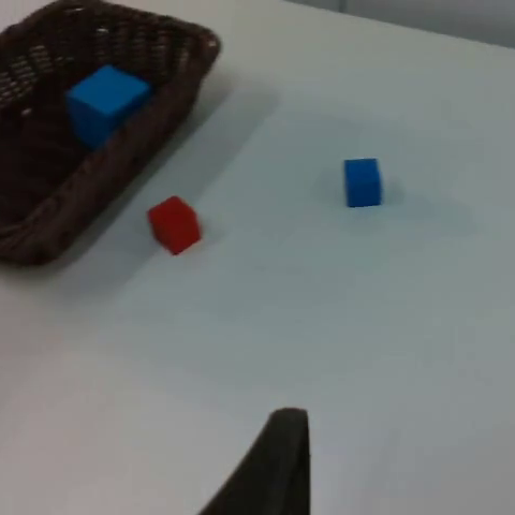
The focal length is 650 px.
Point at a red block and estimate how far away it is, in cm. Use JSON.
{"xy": [173, 225], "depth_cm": 50.0}
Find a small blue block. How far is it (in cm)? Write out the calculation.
Pixel: (362, 182)
Edge pixels: (361, 159), (364, 206)
Apparent size = √((364 − 361)² + (206 − 159)²) = 47 px
Actual size ≈ 3.9 cm
Depth = focal length × actual size ÷ apparent size = 650 × 3.9 ÷ 47 = 53.9 cm
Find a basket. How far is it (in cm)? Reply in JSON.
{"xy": [197, 52], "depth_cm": 60.5}
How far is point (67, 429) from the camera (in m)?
0.42
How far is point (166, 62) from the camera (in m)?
0.63
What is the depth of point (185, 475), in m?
0.40
